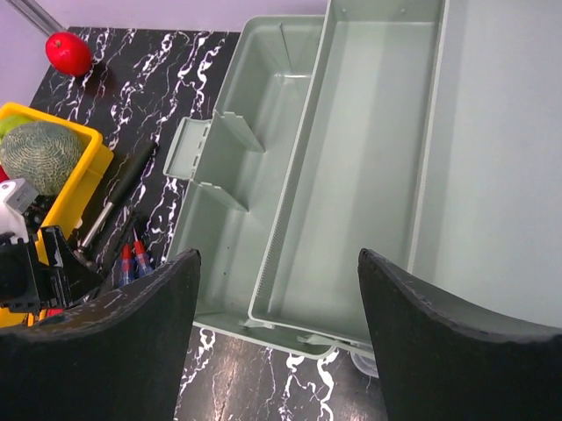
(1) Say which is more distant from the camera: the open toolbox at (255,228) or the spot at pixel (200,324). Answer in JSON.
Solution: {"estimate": "open toolbox at (255,228)"}
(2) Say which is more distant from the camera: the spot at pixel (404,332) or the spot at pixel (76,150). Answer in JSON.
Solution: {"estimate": "spot at pixel (76,150)"}
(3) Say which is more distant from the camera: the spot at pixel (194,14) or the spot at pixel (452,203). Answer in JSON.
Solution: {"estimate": "spot at pixel (194,14)"}
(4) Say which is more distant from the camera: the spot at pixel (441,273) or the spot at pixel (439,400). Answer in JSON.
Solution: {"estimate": "spot at pixel (441,273)"}
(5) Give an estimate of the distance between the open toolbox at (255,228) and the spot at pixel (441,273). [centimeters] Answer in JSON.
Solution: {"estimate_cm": 29.8}
